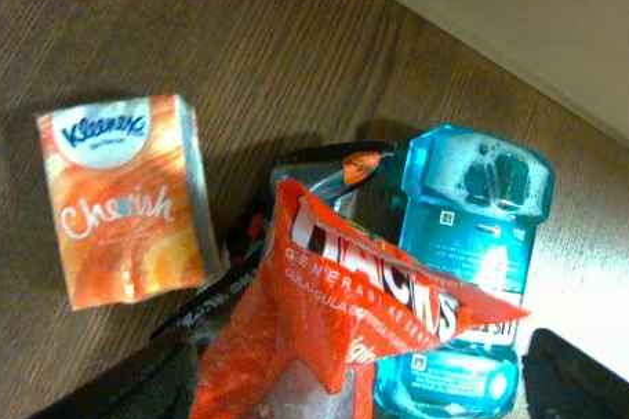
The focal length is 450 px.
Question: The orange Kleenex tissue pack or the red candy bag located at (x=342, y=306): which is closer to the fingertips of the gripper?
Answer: The red candy bag.

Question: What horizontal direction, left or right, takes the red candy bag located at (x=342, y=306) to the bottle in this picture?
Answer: Right.

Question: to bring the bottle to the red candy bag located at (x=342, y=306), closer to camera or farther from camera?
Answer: Closer.

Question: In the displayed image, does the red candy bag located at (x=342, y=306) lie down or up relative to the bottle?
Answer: Down.

